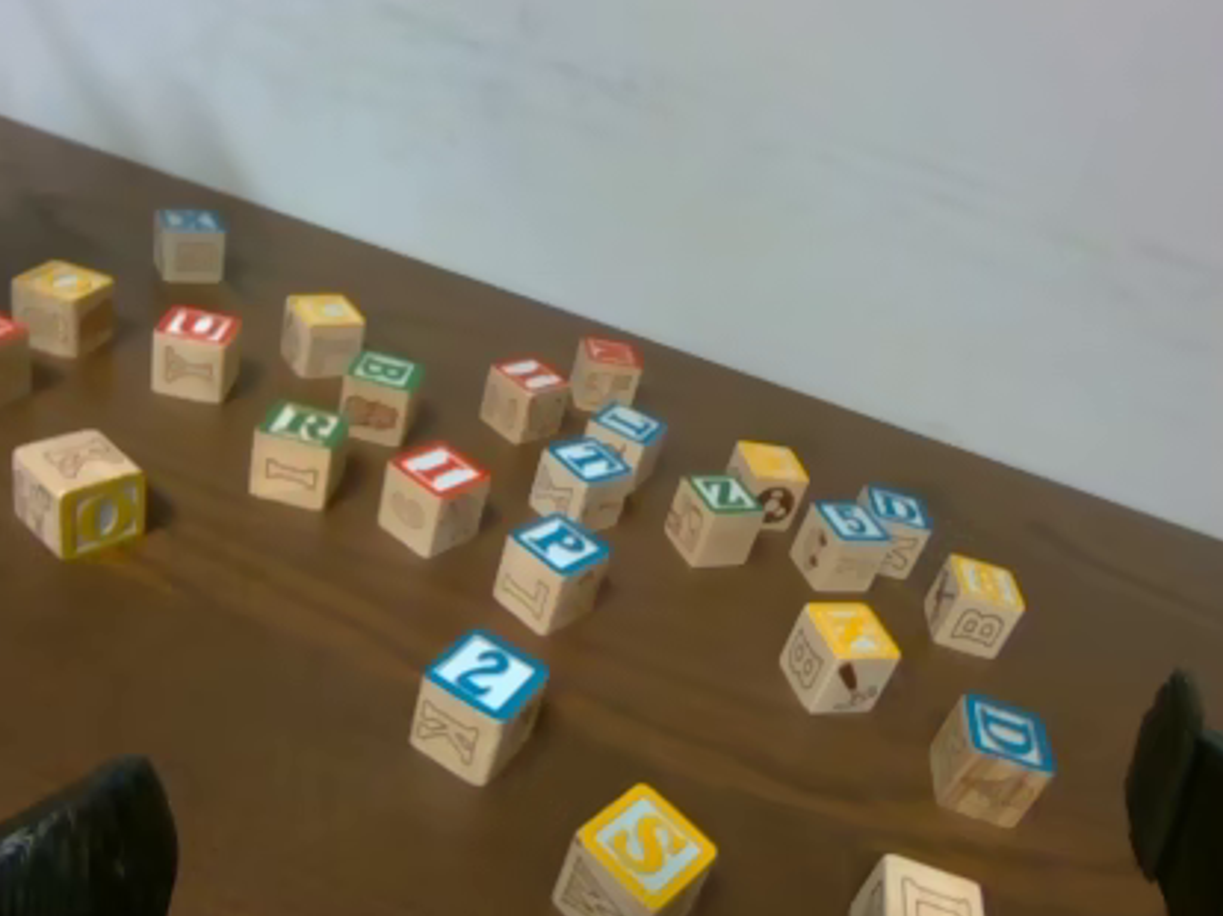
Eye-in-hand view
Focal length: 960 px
A grasp on the butterfly block at (837, 654) requires a jaw opening of about 2 inches.
